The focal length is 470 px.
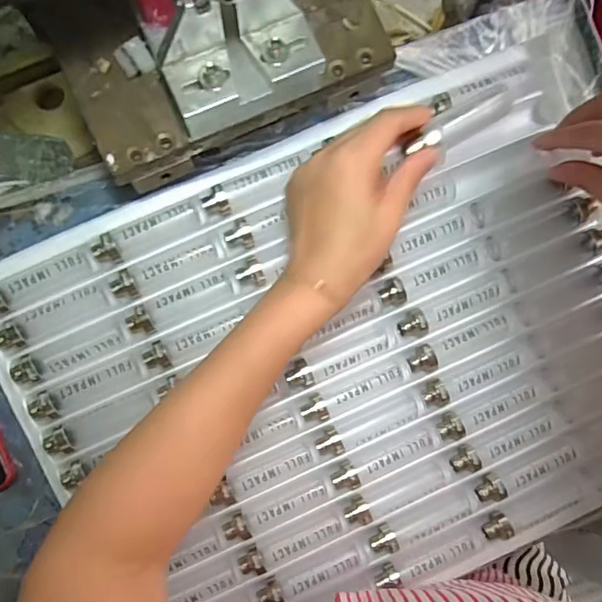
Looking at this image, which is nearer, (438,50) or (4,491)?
(4,491)

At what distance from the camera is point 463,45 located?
39.2 centimetres

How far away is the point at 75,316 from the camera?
0.335 metres

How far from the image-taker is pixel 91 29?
0.328 m

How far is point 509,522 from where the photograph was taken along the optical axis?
316mm

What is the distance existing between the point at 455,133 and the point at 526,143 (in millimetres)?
110

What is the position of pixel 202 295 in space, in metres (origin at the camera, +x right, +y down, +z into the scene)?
(-0.069, 0.000, 0.338)

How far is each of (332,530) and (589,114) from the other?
1.102 feet

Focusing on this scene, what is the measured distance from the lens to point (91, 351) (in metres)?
0.326

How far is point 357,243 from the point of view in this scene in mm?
270

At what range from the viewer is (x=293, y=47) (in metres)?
0.313

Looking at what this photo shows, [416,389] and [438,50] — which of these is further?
[438,50]

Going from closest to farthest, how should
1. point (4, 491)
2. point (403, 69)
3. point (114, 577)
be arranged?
point (114, 577) < point (4, 491) < point (403, 69)

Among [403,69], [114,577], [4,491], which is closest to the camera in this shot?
[114,577]

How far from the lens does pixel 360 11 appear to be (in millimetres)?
342

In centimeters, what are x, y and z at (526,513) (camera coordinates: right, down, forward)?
(16.7, 15.7, 31.7)

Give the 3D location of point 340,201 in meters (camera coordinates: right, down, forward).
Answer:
(0.022, -0.050, 0.266)

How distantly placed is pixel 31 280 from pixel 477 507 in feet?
1.166

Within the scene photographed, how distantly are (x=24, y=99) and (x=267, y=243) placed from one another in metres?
0.259

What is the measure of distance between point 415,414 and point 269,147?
223 millimetres

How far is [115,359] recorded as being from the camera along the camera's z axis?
13.02 inches

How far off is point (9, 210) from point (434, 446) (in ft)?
1.151

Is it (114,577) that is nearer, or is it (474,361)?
(114,577)
